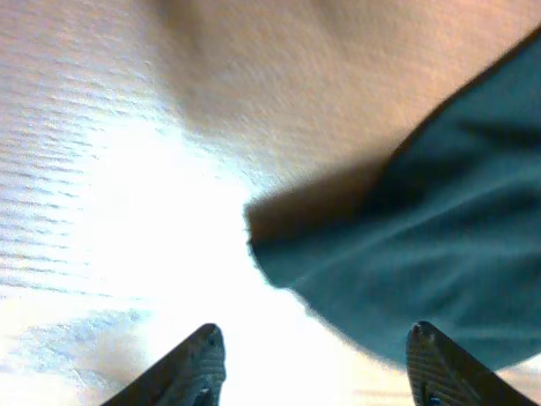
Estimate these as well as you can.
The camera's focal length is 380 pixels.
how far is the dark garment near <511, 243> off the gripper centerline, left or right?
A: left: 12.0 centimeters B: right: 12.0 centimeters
B
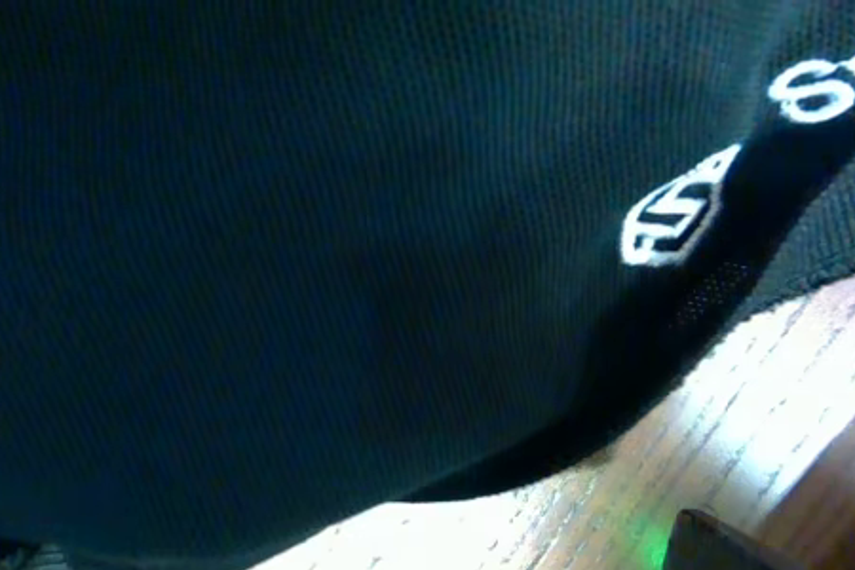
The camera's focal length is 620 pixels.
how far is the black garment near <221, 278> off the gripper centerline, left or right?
left: 1.8 centimeters
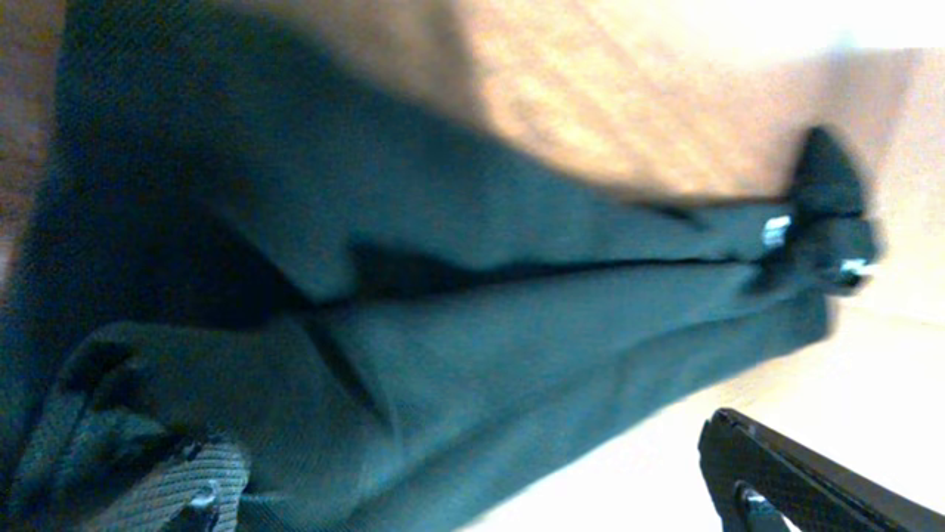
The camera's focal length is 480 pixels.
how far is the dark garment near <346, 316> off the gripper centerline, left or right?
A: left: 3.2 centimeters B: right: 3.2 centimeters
A
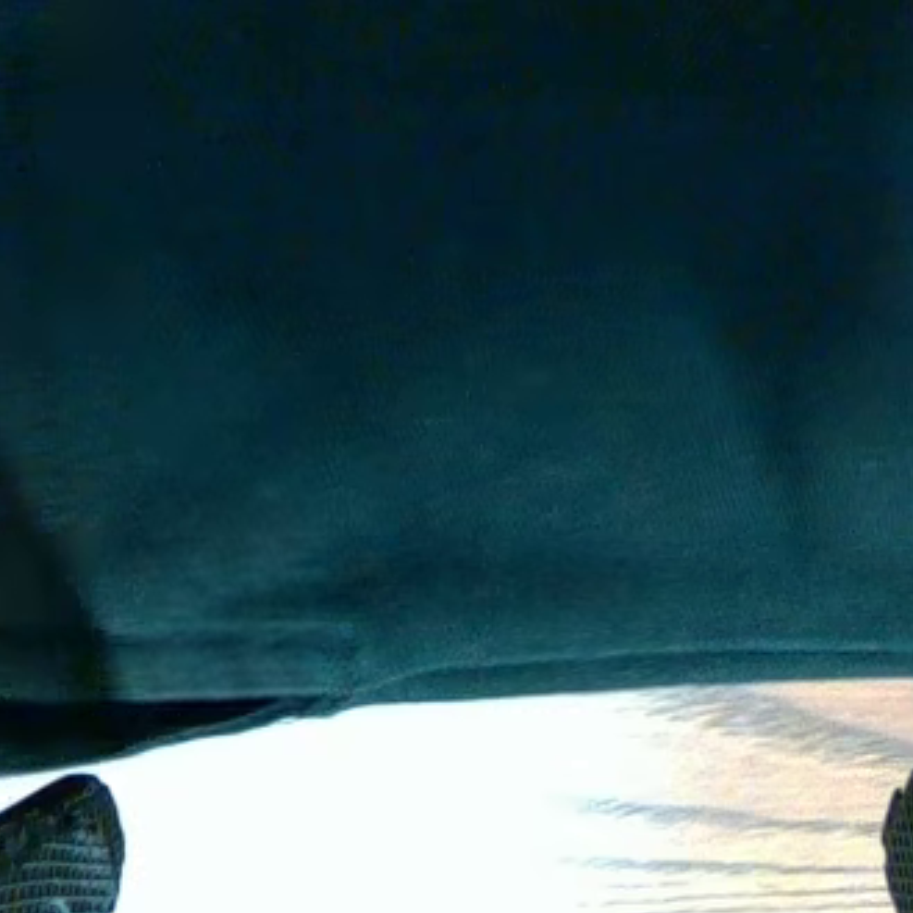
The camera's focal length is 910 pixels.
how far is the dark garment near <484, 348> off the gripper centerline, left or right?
left: 0.2 centimeters
